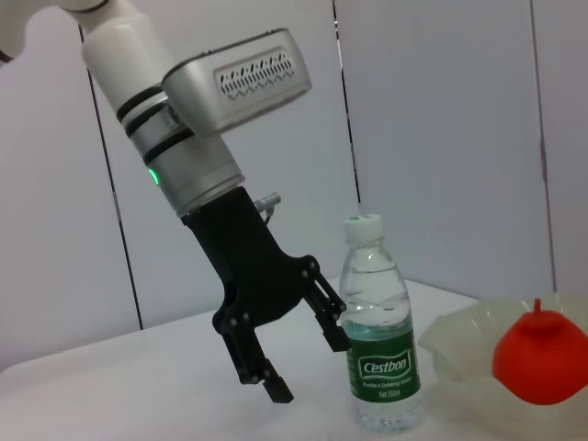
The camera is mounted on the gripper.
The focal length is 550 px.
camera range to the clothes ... clothes not visible
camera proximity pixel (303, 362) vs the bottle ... the bottle
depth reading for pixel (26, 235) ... 0.80 metres
